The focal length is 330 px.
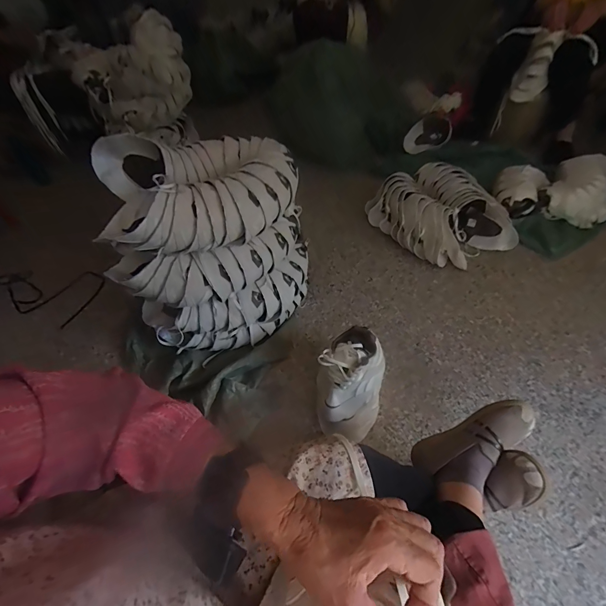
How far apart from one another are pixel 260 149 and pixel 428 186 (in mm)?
776

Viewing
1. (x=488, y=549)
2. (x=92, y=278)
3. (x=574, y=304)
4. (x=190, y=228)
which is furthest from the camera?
(x=92, y=278)

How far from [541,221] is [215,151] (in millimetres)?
1186

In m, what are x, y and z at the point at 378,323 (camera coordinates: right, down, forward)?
(0.232, 0.064, 1.025)

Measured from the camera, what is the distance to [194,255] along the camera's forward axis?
73.8cm

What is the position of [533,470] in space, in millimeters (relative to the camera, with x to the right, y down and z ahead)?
(398, 290, 576)

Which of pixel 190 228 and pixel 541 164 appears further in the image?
pixel 541 164

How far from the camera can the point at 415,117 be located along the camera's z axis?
1648mm

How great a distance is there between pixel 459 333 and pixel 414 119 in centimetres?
121.1

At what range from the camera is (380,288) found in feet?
3.652

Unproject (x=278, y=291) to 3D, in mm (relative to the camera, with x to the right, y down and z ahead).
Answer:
(-64, -30, 883)

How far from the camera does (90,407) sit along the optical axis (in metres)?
0.277

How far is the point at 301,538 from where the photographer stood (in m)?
0.252

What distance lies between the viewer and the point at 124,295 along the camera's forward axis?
1.221 meters

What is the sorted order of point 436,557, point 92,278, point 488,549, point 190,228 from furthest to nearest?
1. point 92,278
2. point 190,228
3. point 488,549
4. point 436,557

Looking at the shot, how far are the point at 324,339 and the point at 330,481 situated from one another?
634 mm

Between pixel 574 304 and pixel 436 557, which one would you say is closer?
pixel 436 557

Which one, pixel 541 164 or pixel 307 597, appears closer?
pixel 307 597

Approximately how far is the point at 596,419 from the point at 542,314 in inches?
12.55

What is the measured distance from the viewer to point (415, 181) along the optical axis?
51.92 inches

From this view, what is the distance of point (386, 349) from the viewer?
95.6cm

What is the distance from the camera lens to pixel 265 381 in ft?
3.017

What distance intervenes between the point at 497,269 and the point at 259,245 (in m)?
0.850
